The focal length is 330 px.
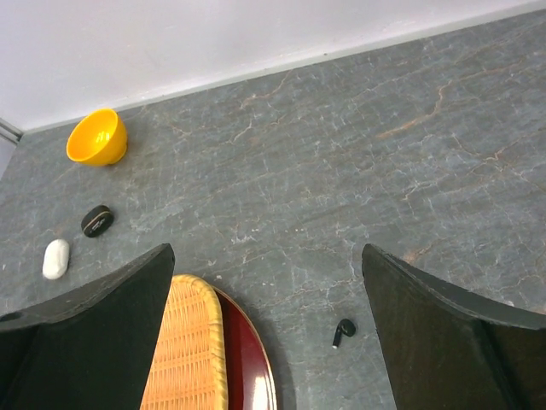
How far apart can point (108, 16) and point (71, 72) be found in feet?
0.583

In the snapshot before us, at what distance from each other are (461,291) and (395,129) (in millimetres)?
380

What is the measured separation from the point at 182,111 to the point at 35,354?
0.595m

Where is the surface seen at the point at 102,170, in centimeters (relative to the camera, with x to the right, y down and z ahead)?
(-31.5, -6.6, 61.9)

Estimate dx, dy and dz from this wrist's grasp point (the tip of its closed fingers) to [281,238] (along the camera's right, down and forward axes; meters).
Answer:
(0.015, 0.021, 0.273)

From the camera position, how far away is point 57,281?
534 millimetres

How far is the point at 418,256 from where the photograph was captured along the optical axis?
1.162 ft

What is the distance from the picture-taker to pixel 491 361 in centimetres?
6.3

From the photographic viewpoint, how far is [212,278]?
17.04 inches

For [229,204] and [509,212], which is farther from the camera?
[229,204]

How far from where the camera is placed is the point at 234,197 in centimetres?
47.8

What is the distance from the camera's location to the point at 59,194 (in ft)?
2.089

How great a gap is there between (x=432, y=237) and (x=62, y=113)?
81.4 cm

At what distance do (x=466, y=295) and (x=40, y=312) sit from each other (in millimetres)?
107

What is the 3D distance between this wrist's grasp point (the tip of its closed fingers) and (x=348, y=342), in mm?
241

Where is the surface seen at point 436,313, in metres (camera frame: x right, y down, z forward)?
(0.041, 0.027, 0.083)

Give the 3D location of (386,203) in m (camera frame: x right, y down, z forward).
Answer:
(0.136, -0.002, 0.393)

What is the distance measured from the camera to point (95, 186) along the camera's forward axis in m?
0.606

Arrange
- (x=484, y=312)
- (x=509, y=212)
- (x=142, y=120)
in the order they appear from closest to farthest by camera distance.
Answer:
(x=484, y=312) → (x=509, y=212) → (x=142, y=120)

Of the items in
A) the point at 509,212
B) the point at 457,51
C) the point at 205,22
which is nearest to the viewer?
the point at 509,212

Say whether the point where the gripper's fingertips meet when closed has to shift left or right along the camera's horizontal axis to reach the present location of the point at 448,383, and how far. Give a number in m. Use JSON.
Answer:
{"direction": "right", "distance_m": 0.044}

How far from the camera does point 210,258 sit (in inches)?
17.62

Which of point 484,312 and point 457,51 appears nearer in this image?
point 484,312

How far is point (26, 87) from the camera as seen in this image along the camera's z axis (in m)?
0.703

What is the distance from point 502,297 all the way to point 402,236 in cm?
10.8

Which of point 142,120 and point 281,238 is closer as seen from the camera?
point 281,238

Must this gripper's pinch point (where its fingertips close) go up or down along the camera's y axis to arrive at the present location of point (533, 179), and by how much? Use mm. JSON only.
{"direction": "up", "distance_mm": 48}
